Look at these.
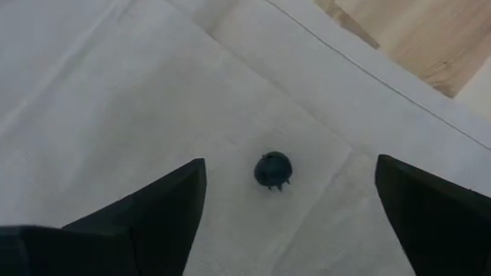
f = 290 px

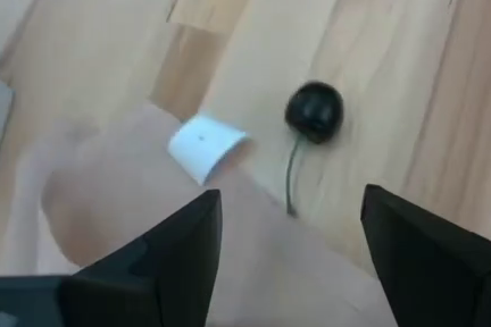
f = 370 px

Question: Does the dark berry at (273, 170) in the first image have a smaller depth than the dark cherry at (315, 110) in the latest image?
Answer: Yes

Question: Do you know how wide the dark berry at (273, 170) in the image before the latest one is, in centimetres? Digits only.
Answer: 1.6

